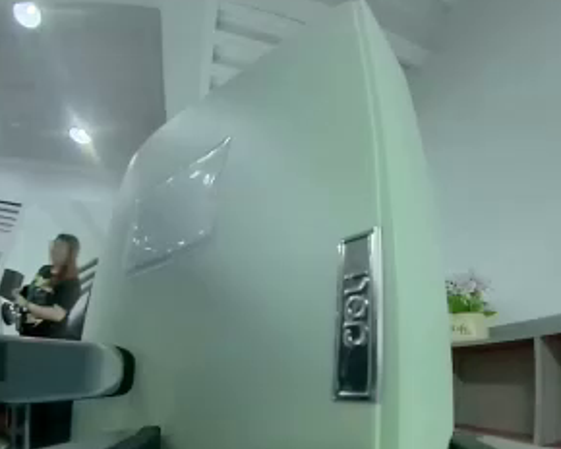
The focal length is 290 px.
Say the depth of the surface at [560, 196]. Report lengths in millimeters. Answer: The camera is 558mm from the surface at [560, 196].
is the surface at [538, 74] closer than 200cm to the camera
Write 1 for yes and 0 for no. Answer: 1
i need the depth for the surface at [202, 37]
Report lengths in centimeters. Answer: Close to 157.8cm.
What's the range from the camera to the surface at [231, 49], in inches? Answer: The surface at [231, 49] sits about 73.1in away.
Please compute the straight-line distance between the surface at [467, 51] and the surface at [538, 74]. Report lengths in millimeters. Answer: That's roughly 505mm.
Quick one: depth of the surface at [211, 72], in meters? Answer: I'd estimate 2.022m.
